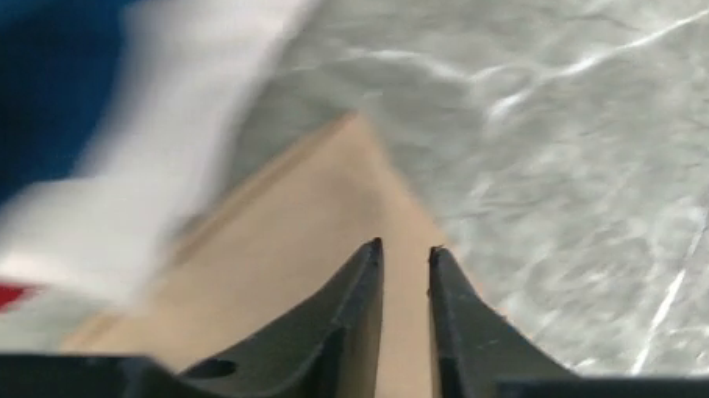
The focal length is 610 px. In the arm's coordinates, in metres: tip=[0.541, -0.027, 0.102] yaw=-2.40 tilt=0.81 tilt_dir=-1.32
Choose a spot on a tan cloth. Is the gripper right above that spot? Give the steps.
Tan cloth: at (333, 194)
Where the gripper would land: (314, 195)
Error right in the image ≈ 0.006 m
Error up in the image ≈ 0.000 m
Image right, in the arm's axes = (cos(yaw), sin(yaw)) = (cos(-2.40), sin(-2.40)) = (-0.737, -0.675)
Image up, in the arm's axes = (-sin(yaw), cos(yaw)) = (0.675, -0.737)
Move = error right · image right + error up · image up = 0.006 · (-0.737, -0.675) + 0.000 · (0.675, -0.737) = (-0.004, -0.004) m
New position = tip + move = (0.541, -0.027) + (-0.004, -0.004) = (0.537, -0.031) m
Distance to move = √((-0.004)² + (-0.004)²) = 0.006 m
Lined up (within 0.02 m)? 0.006 < 0.02, so yes
